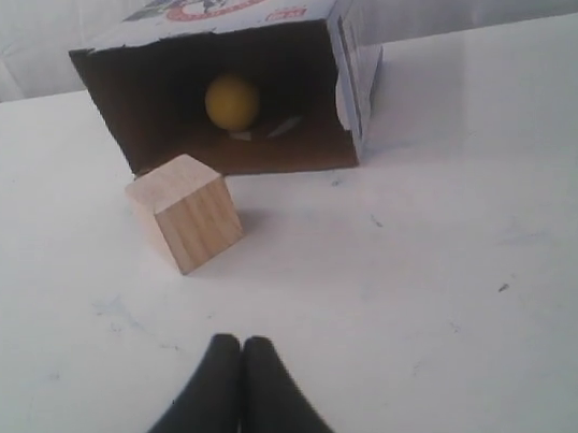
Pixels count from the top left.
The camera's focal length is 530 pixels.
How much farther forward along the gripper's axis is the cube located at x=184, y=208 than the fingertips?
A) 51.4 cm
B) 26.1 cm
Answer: B)
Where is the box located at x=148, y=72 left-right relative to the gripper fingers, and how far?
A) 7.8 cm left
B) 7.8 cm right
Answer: A)
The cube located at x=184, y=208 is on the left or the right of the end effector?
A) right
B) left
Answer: B)
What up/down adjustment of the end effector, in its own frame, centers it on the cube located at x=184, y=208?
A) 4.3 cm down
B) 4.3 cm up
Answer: A)
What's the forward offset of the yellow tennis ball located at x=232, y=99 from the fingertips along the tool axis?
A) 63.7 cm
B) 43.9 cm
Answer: B)
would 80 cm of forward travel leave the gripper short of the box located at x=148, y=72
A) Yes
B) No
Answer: B)
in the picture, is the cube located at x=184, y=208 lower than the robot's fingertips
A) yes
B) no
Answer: B)
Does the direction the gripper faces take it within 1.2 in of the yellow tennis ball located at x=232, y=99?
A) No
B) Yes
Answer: B)
